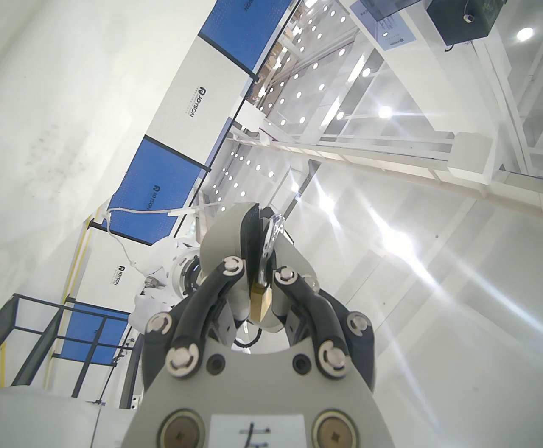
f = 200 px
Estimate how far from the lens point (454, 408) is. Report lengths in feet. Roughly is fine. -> about 12 feet
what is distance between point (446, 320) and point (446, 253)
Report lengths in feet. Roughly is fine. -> about 5 feet
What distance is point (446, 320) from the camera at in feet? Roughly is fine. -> about 14 feet
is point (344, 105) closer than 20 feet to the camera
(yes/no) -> no
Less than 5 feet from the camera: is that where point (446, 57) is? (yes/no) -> no
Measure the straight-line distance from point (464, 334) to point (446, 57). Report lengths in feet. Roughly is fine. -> about 17 feet
